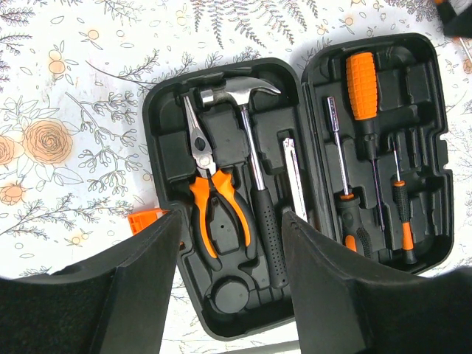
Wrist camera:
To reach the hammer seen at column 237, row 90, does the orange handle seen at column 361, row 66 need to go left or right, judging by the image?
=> left
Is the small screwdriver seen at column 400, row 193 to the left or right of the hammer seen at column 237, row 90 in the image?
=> right
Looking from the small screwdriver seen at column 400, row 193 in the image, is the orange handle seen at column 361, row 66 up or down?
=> up
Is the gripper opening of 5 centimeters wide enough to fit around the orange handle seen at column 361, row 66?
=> yes
